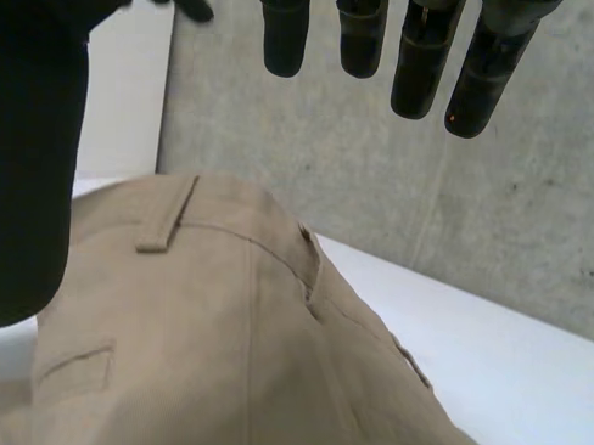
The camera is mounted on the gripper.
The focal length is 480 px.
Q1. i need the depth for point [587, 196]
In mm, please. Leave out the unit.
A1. 581

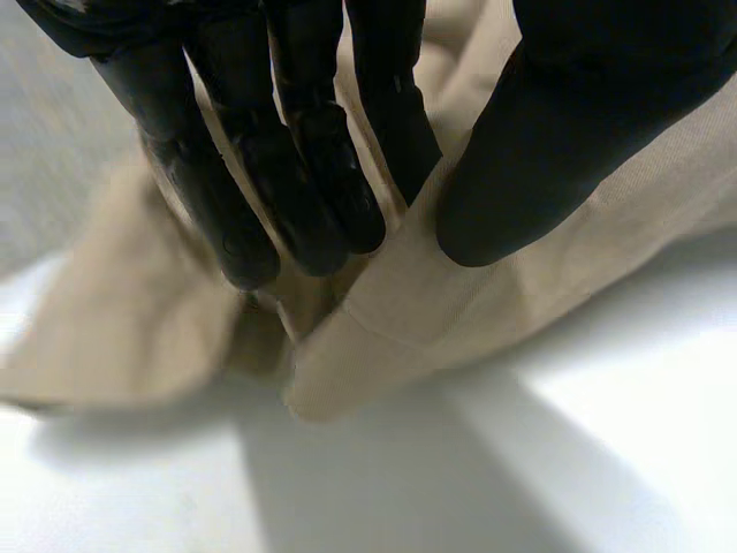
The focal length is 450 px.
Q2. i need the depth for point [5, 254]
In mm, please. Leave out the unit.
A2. 592

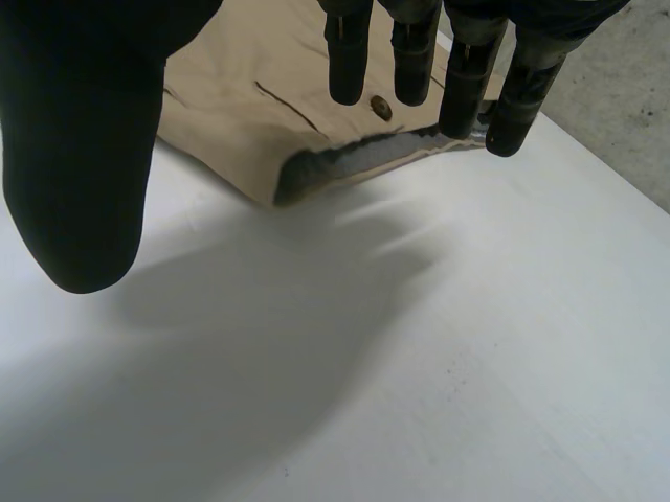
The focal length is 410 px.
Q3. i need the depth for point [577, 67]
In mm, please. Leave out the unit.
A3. 575

